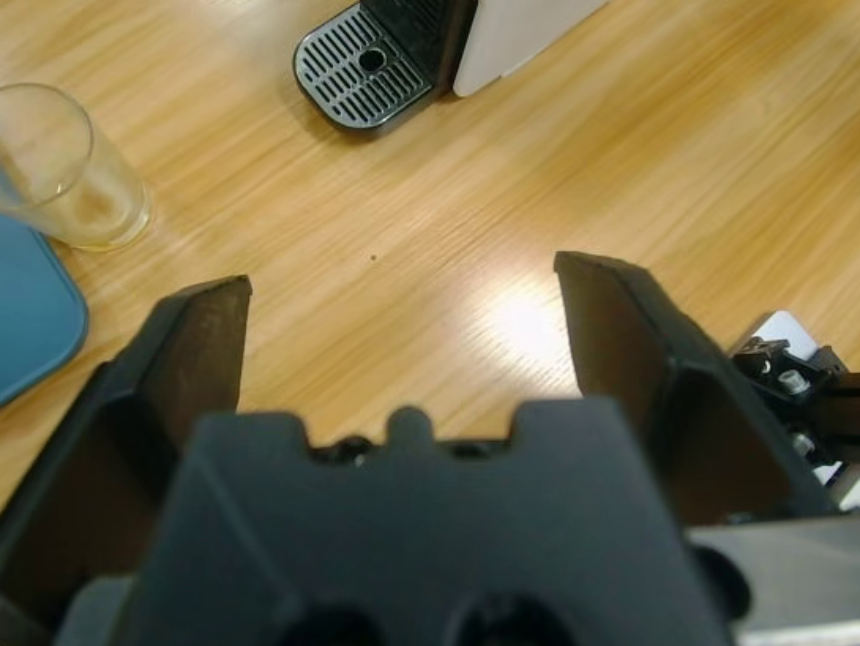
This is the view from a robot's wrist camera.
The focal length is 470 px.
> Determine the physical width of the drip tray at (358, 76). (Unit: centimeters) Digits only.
8.6
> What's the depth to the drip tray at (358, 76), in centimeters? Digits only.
32.9
